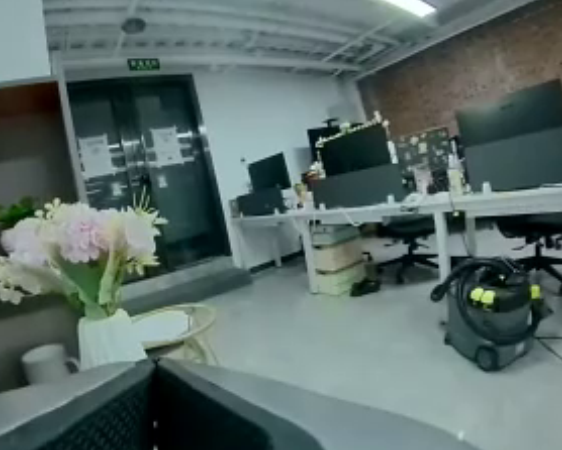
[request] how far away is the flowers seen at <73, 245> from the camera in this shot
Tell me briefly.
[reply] 0.7 feet from the camera.
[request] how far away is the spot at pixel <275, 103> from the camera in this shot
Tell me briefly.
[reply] 13.4 feet from the camera.
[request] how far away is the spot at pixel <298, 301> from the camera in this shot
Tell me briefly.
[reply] 9.0 feet from the camera.
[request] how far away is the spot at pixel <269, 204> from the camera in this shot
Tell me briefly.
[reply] 10.3 feet from the camera.
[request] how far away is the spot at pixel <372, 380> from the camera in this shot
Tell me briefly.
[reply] 5.0 feet from the camera.
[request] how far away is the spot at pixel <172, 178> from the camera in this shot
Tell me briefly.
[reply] 10.6 feet from the camera.
